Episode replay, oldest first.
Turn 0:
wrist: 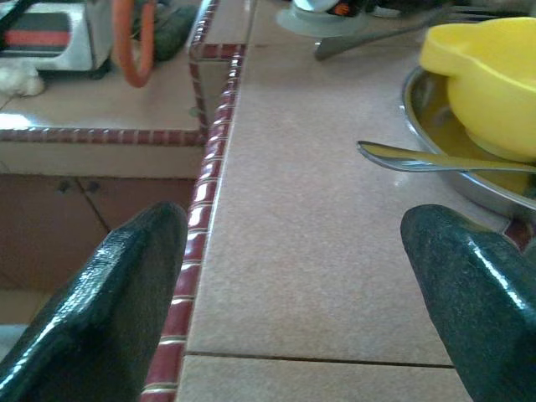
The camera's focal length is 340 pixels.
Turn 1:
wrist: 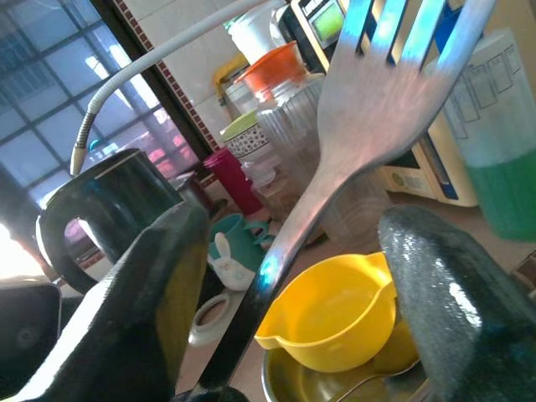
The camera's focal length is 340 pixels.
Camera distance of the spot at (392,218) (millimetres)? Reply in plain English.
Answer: 96 mm, roughly.
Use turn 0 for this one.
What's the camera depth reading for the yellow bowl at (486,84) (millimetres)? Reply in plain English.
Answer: Roughly 185 mm from the viewpoint.
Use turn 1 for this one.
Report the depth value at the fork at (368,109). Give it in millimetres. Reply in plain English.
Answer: 123 mm from the camera.
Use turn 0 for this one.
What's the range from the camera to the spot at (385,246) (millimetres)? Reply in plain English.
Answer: Looks like 180 mm.
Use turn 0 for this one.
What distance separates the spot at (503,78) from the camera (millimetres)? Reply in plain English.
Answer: Somewhere near 176 mm.
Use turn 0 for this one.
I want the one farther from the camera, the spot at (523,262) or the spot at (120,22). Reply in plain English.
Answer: The spot at (120,22) sits farther back.
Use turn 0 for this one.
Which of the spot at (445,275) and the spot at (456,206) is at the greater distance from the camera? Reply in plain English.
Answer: It would be the spot at (456,206).
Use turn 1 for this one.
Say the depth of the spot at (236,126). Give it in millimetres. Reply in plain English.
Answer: Depth: 537 mm.
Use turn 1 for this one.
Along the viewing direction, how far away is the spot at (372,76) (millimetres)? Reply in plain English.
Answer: 125 mm.
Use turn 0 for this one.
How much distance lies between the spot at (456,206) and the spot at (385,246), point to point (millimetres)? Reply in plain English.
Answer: Roughly 54 mm.
